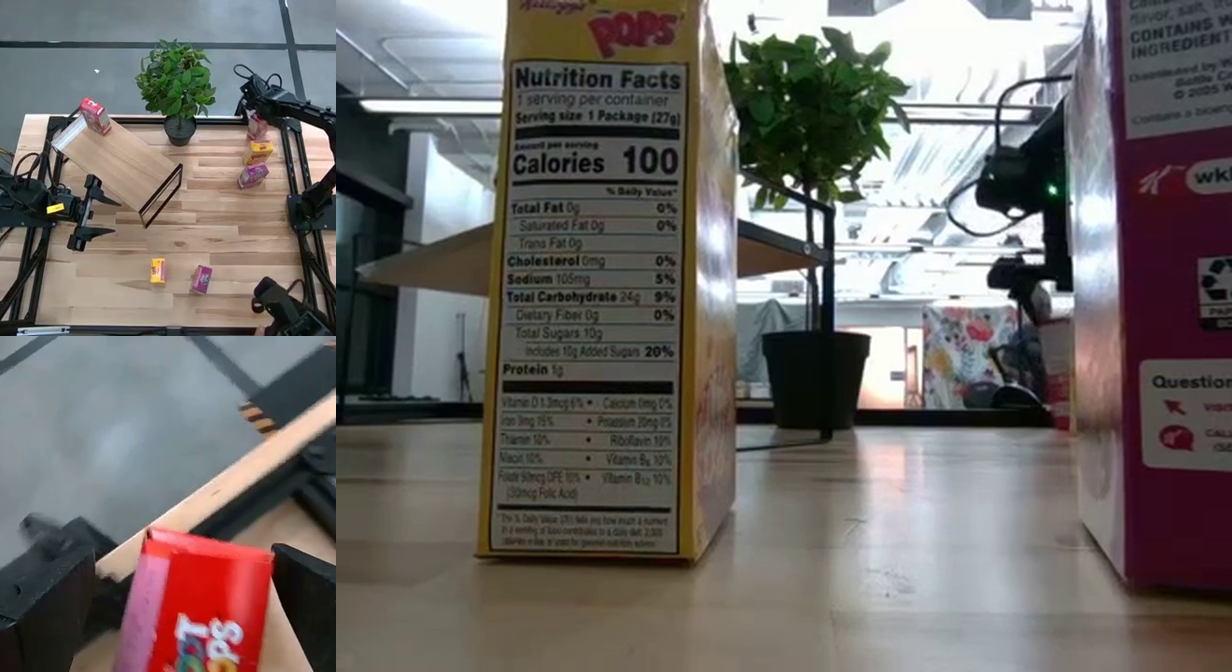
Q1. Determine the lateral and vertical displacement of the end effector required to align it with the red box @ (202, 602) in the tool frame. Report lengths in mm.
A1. That's 4 millimetres to the right and 6 millimetres down.

